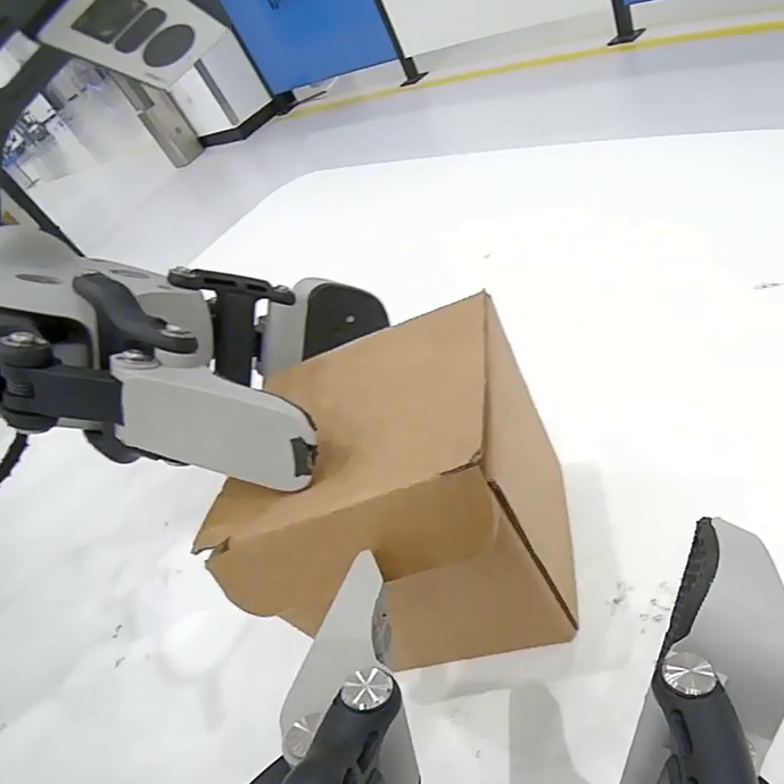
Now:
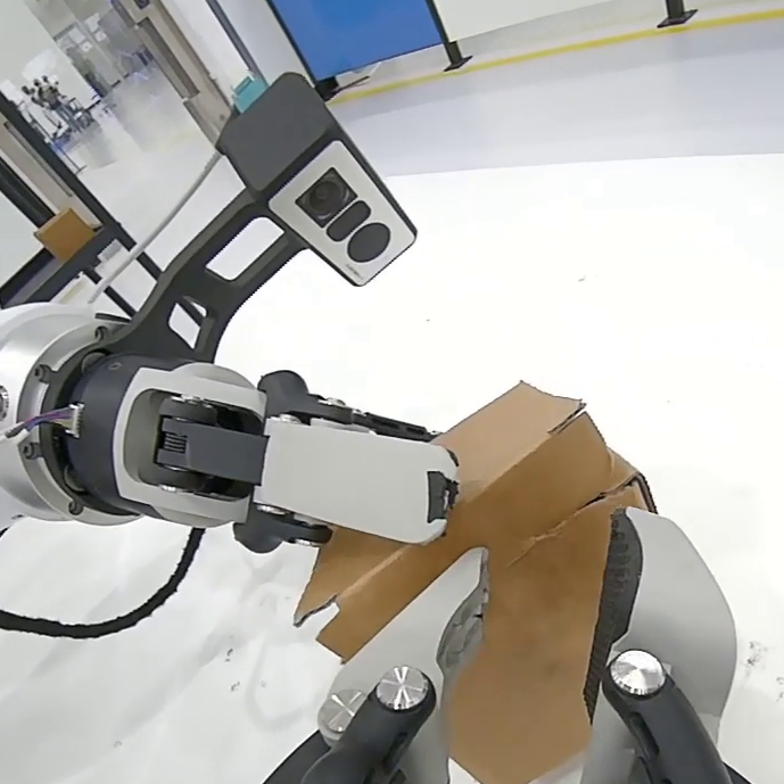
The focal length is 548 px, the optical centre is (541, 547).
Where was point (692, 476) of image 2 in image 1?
[579, 424]
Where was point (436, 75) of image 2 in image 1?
[392, 90]
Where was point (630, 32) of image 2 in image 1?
[581, 50]
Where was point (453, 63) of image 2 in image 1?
[409, 78]
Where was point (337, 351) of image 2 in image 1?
hidden
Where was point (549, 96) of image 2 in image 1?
[503, 109]
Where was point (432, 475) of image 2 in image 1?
moved
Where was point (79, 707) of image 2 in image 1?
out of view
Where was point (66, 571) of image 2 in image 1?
out of view
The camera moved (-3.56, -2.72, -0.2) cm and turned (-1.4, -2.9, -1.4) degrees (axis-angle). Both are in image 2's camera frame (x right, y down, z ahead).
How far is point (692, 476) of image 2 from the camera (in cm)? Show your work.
Match in image 1: (579, 424)
Lens distortion: small
With the camera's turn undone = (579, 424) rotated by (1.4, 2.9, 1.4) degrees = (610, 411)
Disparity in x = 610 - 692 = -82 px
Pixels from centre = 610 - 541 = 69 px
Depth = (focal length * move right - pixels from centre * move ahead) / disparity = (548 * (-3.56) - 69 * (-0.2)) / (-82) = (-1950.88 - (-13.8)) / (-82) = -1937.08 / (-82) = 23.6 cm
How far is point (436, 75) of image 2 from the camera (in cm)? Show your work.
Match in image 1: (392, 90)
Lens distortion: too large to triangulate
Estimated depth ≈ 299.3 cm
